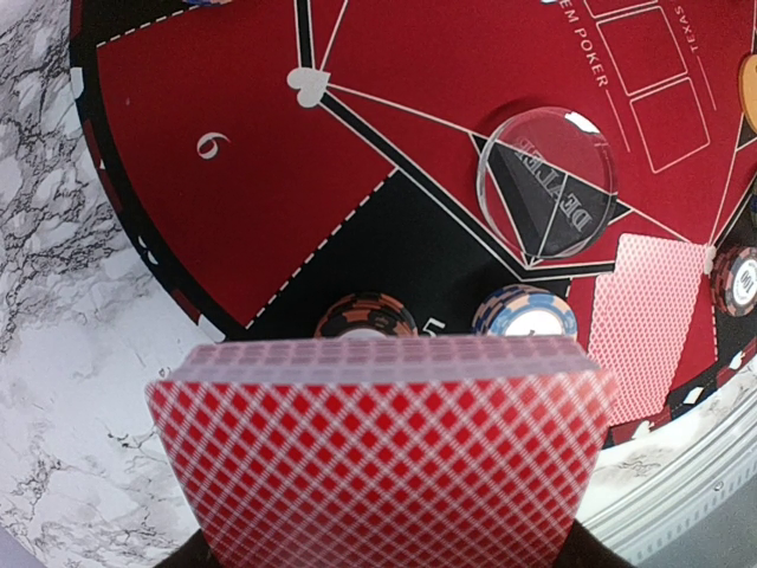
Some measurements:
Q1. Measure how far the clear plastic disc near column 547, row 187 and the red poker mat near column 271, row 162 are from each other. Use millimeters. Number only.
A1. 105

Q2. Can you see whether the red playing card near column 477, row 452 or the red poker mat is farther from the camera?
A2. red poker mat

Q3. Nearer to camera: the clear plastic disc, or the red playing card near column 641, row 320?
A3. clear plastic disc

